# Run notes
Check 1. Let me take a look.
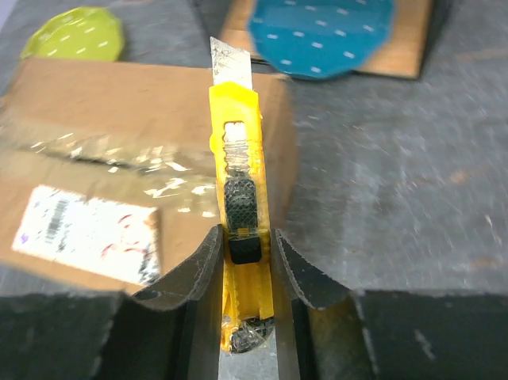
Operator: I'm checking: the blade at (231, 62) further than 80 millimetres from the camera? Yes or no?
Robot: Yes.
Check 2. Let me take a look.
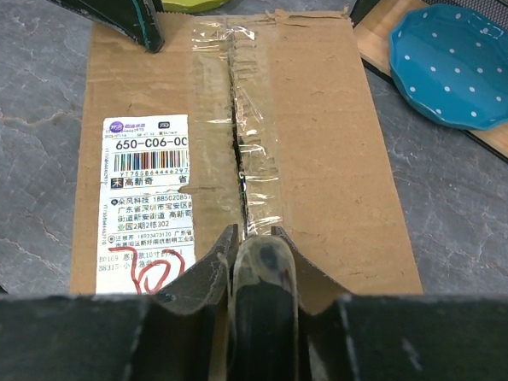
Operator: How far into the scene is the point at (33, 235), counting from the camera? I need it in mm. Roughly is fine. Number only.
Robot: 356
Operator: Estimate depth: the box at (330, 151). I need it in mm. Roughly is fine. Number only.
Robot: 204
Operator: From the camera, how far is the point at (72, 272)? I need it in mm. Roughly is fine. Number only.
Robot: 173
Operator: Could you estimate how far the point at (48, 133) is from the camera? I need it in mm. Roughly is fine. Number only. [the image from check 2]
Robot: 394
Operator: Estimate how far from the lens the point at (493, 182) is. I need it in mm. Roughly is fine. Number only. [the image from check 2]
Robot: 420
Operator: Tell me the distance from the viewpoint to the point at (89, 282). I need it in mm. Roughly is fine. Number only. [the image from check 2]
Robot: 171
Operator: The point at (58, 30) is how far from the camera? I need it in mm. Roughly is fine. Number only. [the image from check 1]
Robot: 561
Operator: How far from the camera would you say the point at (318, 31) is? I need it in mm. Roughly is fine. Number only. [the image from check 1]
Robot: 434
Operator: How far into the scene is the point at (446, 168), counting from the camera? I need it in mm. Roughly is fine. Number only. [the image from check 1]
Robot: 373
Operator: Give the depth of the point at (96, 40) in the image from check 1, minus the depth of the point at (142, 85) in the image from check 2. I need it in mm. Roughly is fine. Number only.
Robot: 328
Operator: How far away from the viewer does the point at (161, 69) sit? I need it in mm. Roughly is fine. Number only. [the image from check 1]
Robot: 259
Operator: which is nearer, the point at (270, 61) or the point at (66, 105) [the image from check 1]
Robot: point at (66, 105)
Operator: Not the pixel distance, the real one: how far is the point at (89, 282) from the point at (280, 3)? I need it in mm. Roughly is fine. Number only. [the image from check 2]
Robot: 473
